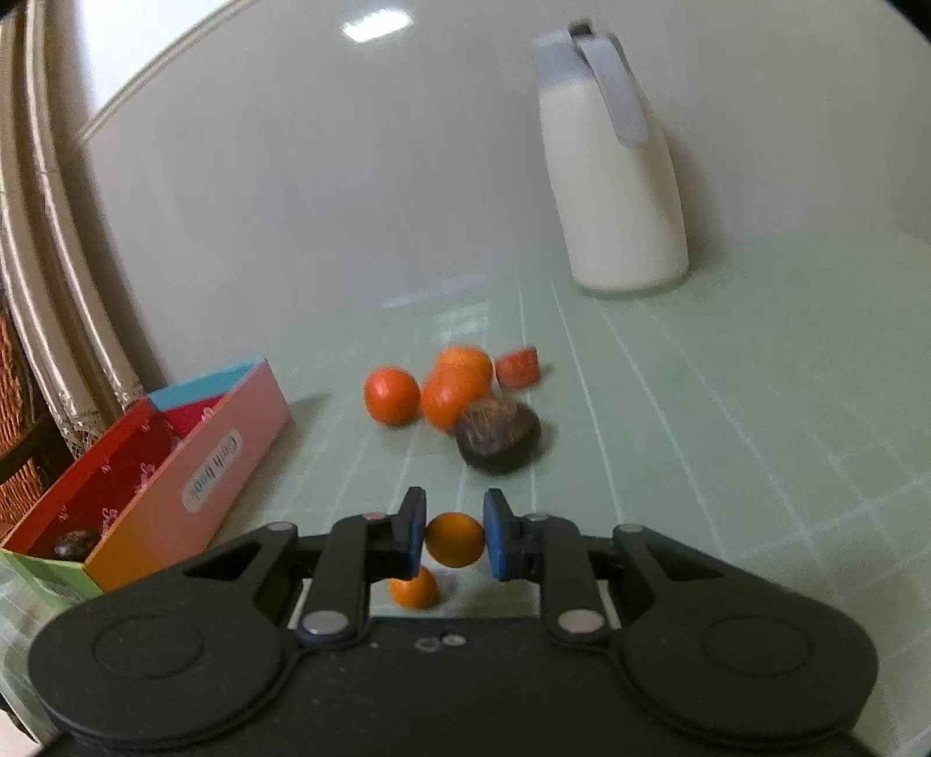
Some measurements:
### The box seen at (156, 484) is how far from the white jug seen at (609, 164)?
40.9cm.

### The small orange fruit seen at (393, 392) is how far from the dark fruit seen at (496, 432)?
9.2cm.

### open gripper how much for the dark fruit seen at (496, 432)?
4.2cm.

